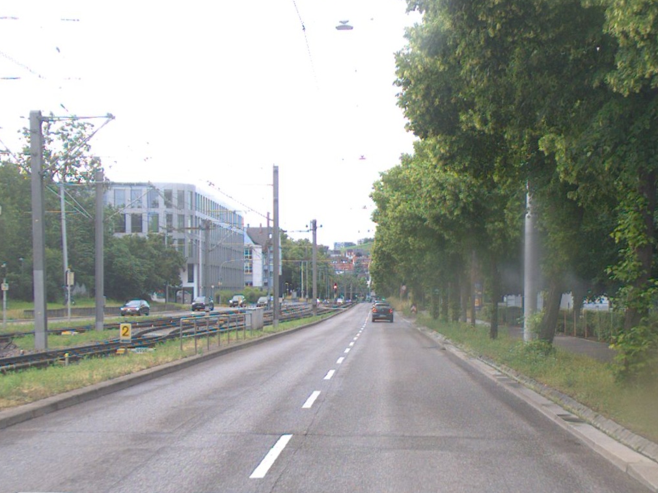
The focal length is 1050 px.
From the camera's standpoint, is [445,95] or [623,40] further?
[445,95]

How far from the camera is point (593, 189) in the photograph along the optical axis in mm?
23755

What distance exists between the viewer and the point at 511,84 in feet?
64.2

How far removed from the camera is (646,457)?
9702mm

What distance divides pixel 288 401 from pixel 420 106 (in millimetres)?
5234

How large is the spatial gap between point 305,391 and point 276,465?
8.14 metres

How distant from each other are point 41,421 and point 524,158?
1948 cm

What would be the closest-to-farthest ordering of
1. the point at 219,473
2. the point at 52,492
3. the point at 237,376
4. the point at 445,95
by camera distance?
the point at 52,492
the point at 219,473
the point at 445,95
the point at 237,376

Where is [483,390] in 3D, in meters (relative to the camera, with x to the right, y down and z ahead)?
(2.74, 2.42, 18.37)

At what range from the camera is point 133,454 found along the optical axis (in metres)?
10.5

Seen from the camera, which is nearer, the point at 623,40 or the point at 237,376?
the point at 623,40

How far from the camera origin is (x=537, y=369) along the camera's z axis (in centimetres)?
2053

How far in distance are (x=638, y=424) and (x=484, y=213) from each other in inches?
1044

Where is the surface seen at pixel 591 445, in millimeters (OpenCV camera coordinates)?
(2905, 2106, 11391)

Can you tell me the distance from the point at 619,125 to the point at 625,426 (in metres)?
5.60

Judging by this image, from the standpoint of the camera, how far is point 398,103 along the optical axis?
17877mm

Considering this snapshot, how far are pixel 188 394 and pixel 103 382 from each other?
1556 mm

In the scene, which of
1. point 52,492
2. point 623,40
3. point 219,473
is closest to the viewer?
point 52,492

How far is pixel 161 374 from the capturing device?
21.2 m

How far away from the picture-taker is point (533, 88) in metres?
20.0

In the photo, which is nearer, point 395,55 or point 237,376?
point 395,55

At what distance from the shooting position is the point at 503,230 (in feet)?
114

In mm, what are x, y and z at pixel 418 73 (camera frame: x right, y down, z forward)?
(1455, -2692, 17195)
